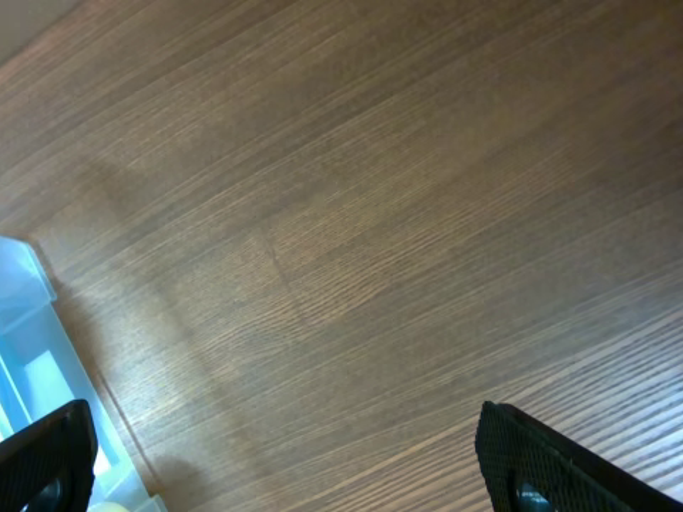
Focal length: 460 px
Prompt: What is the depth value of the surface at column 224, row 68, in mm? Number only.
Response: 407

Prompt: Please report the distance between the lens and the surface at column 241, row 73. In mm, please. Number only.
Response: 405

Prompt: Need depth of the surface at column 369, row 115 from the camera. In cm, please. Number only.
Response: 39.3

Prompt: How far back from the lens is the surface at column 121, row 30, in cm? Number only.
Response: 41.8

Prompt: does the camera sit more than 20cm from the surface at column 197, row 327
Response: Yes.

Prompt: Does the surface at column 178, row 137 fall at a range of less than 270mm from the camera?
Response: No.

